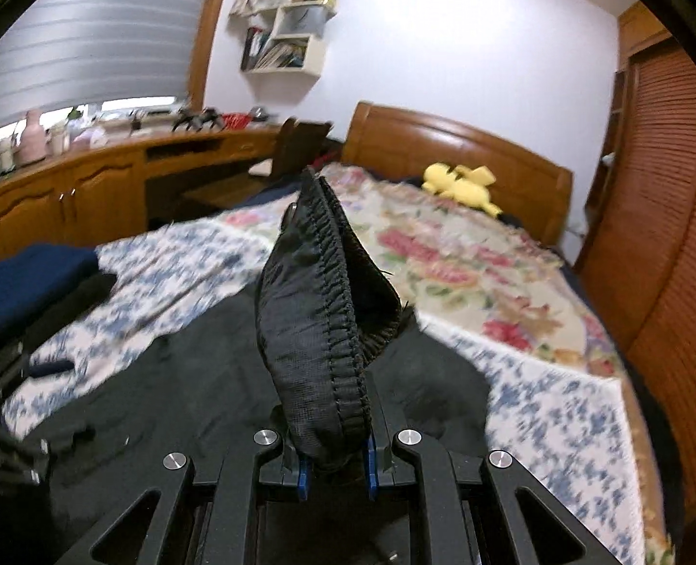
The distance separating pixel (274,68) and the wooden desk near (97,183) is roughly 137.9 centimetres.
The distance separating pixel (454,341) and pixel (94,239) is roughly 133.6 centimetres.
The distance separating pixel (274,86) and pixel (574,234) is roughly 228.3 centimetres.
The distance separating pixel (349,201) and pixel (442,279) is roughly 70.3 centimetres.
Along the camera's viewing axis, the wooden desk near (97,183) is 83.5 centimetres out.
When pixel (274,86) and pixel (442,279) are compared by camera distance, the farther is pixel (274,86).
